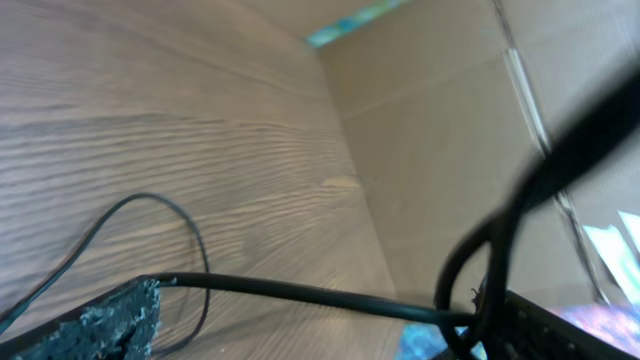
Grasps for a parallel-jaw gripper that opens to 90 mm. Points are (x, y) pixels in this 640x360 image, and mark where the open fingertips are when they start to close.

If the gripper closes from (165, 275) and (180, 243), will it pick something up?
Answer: No

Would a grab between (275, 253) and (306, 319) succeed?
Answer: Yes

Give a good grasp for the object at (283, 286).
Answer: [[214, 303], [221, 269]]

